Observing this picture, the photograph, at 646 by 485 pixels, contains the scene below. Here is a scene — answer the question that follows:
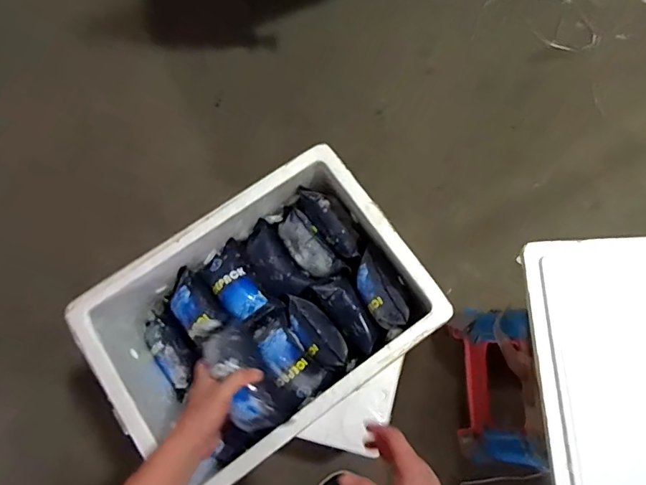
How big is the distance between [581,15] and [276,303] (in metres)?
1.500

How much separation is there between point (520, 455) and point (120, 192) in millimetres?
1633

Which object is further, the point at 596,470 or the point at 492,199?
the point at 492,199

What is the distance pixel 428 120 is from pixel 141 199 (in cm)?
111.8

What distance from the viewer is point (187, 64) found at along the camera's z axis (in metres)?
1.692

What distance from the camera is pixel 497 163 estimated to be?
1.471 meters

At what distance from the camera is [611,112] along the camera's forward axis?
145.9 cm

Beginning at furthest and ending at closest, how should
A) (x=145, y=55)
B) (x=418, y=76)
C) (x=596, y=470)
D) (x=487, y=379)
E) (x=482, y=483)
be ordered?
(x=145, y=55) → (x=418, y=76) → (x=482, y=483) → (x=487, y=379) → (x=596, y=470)

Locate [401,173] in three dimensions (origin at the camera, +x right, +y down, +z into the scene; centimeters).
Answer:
(26.7, -23.1, 155.1)

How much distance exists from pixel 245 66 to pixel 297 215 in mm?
1052

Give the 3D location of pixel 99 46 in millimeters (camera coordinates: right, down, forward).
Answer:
(-762, -672, 1662)

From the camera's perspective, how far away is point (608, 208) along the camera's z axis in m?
1.400

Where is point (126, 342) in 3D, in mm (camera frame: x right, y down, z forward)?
(-345, 177, 853)

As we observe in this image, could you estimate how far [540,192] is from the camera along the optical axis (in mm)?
1440

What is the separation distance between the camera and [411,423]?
1301 millimetres

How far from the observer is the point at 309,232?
83.5 centimetres

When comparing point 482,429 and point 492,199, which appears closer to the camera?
point 482,429

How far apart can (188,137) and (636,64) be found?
1.589 meters

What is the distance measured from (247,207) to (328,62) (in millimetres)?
1029

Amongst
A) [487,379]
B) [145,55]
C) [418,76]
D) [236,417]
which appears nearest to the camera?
[236,417]

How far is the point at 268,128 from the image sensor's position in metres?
1.718

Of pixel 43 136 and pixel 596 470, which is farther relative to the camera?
pixel 43 136

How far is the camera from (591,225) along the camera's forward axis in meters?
1.384
